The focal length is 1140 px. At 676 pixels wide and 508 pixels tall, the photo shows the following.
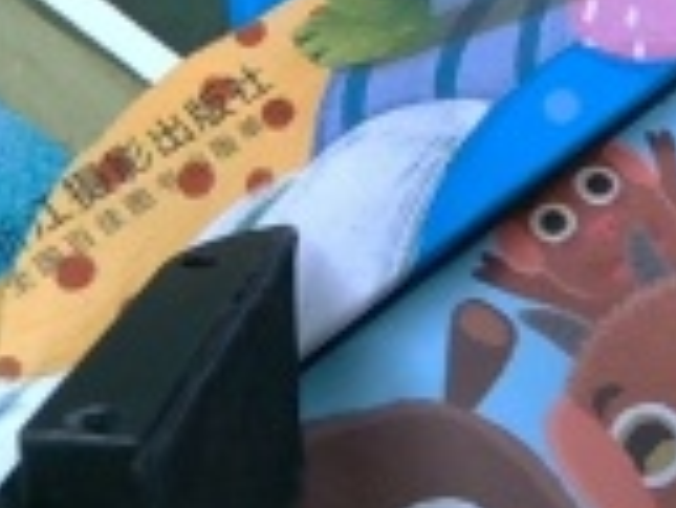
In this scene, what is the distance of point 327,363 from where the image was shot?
0.112m

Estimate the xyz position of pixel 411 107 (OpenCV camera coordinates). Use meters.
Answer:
(0.008, -0.016, 0.121)

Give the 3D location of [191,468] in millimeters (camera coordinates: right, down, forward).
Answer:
(-8, 13, 70)

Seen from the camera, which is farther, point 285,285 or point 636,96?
point 636,96

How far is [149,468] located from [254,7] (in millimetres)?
64

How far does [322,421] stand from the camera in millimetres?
109

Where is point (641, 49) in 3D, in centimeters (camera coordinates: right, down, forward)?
(3.4, -2.3, 12.4)

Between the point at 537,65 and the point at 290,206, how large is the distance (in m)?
0.037

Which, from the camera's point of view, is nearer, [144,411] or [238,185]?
[144,411]

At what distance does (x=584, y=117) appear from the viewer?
0.395ft

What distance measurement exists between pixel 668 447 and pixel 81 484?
0.060 m

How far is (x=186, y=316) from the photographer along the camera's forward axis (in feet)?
0.262

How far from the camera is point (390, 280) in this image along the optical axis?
11.4 centimetres

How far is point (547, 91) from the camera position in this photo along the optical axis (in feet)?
0.401

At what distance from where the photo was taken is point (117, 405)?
0.225ft

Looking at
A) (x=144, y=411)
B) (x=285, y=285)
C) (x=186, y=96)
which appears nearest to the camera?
(x=144, y=411)

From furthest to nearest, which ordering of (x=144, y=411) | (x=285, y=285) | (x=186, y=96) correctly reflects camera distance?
(x=186, y=96) > (x=285, y=285) > (x=144, y=411)

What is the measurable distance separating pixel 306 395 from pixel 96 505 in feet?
0.154

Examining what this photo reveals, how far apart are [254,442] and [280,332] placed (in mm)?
10

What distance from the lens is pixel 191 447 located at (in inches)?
2.76

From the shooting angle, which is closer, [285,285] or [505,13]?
[285,285]

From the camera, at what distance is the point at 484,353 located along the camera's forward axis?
11.1 cm
